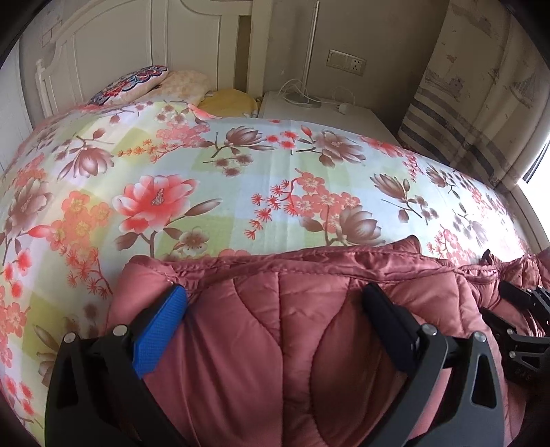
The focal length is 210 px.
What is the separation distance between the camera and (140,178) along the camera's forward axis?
0.188 m

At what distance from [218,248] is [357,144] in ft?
0.839

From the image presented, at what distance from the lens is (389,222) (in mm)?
200

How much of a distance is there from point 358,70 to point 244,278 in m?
1.035

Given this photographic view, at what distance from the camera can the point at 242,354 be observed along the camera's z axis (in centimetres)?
9.9

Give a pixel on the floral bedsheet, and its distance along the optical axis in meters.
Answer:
[171, 192], 0.188 meters

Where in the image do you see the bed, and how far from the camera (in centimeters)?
(240,165), 22.3 centimeters

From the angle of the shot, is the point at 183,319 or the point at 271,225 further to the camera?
the point at 271,225

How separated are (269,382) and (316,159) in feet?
0.767

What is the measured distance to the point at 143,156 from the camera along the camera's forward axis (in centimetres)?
20.4

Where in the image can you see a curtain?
(481, 102)

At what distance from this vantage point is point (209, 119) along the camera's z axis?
0.939 feet

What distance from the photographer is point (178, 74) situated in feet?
2.097

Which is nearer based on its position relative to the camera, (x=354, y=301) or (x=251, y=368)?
(x=251, y=368)

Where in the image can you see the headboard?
[137, 45]

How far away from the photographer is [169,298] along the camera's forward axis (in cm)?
9.9

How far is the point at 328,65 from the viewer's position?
71.8 centimetres

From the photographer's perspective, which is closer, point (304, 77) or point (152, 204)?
point (152, 204)

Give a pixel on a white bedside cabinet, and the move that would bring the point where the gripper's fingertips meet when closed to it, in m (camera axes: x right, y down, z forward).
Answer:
[327,113], offset (0.205, -0.470, 0.587)

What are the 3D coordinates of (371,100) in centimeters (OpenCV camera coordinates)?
(47.7, -61.9, 82.6)

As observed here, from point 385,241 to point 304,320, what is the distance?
0.396 feet

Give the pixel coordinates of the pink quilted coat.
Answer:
(292, 309)

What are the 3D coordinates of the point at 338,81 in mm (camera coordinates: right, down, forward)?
(294, -667, 773)
